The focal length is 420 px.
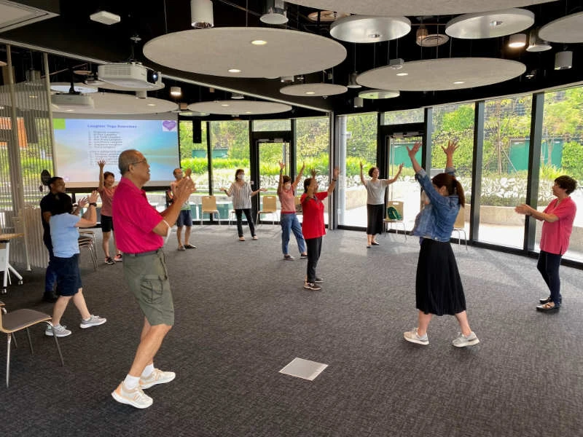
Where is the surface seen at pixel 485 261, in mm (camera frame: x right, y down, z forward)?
(3699, 812, 8031)

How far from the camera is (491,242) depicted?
9297mm

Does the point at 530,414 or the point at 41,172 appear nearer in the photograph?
the point at 530,414

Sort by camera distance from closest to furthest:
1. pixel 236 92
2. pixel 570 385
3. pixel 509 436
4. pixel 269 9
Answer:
1. pixel 509 436
2. pixel 570 385
3. pixel 269 9
4. pixel 236 92

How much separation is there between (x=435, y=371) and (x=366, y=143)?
8.57 m

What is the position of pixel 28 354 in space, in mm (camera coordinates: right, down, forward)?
(-2580, 1331, 4129)

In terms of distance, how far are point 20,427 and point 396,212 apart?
27.4 ft

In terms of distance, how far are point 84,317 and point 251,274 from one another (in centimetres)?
288

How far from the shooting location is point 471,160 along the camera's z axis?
376 inches

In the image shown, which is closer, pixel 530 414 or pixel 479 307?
pixel 530 414

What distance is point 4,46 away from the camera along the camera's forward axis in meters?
6.86

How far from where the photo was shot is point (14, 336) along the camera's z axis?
4559mm

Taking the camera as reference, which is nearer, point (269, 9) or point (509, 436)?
point (509, 436)

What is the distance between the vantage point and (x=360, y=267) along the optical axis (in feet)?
24.7

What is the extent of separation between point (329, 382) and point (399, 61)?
4.23 metres

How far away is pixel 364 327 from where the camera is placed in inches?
187

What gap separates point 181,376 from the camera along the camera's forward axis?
365cm

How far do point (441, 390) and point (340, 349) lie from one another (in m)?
1.06

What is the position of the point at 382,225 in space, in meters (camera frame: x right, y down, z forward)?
(2.44, 0.18, 11.23)

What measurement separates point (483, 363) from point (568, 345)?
42.5 inches

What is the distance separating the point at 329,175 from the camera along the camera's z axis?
12016 millimetres

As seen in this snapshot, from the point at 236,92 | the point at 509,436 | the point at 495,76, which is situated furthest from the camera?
the point at 236,92

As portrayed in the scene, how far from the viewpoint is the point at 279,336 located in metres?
4.52
